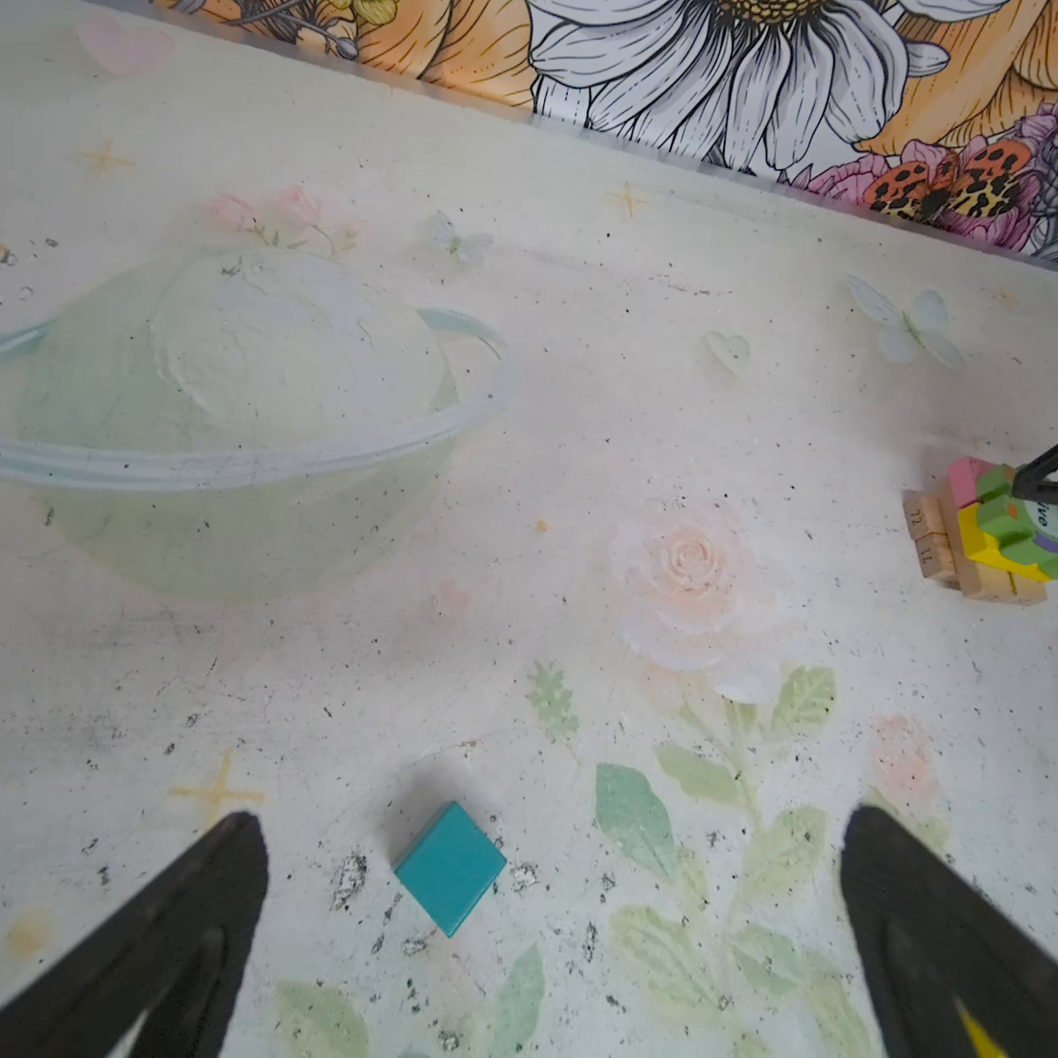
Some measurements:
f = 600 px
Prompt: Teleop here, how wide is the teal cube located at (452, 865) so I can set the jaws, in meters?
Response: 0.030 meters

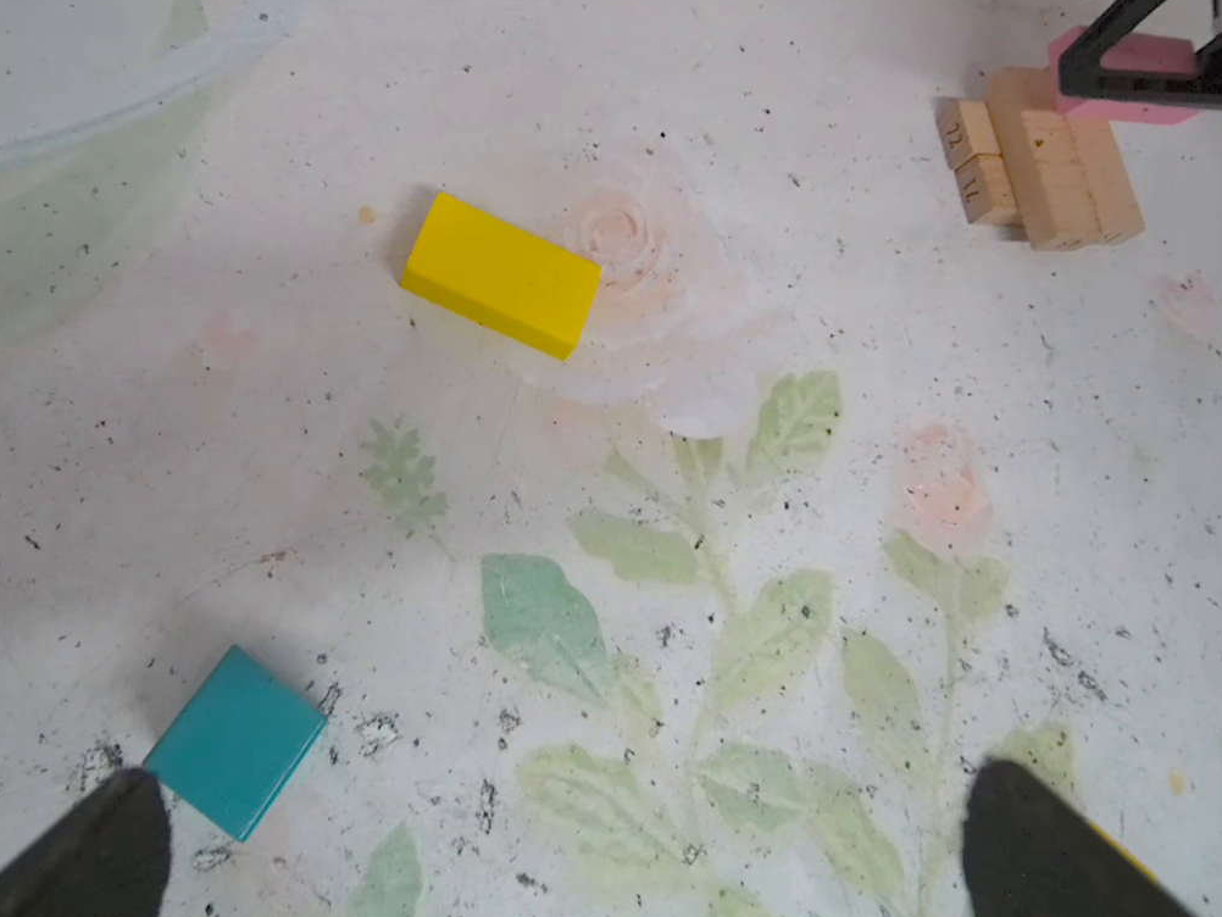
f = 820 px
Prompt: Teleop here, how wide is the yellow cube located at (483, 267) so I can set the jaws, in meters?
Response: 0.033 meters

